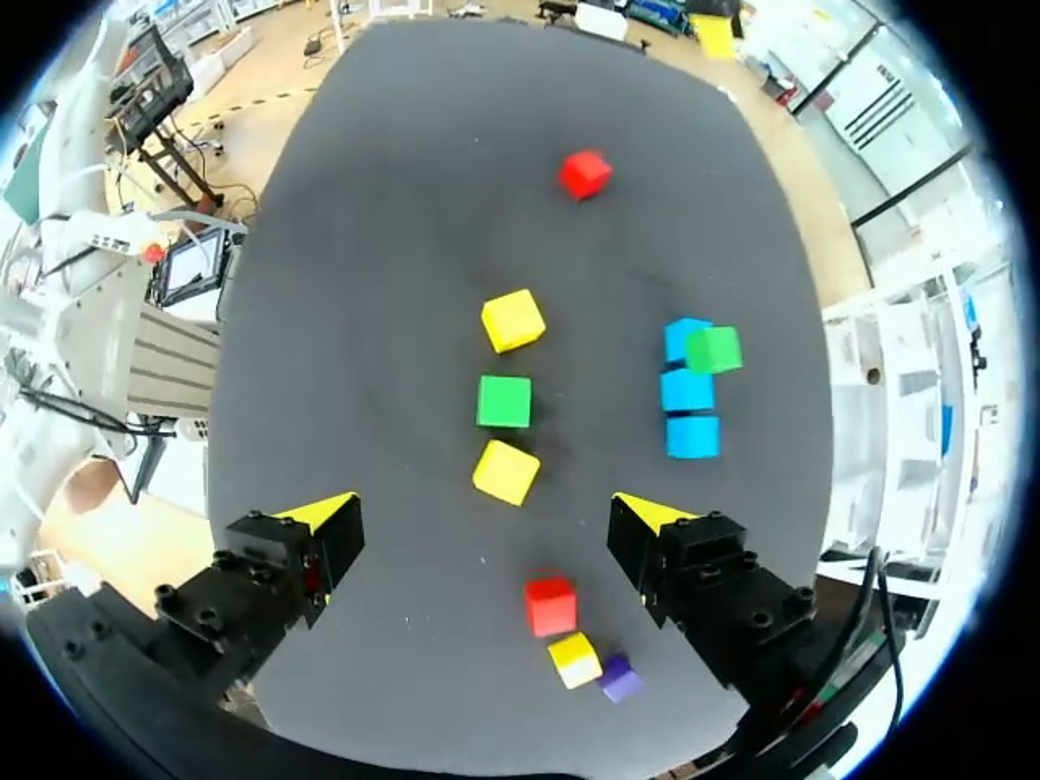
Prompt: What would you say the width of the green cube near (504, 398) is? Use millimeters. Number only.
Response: 31

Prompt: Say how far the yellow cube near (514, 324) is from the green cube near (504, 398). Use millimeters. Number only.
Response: 47

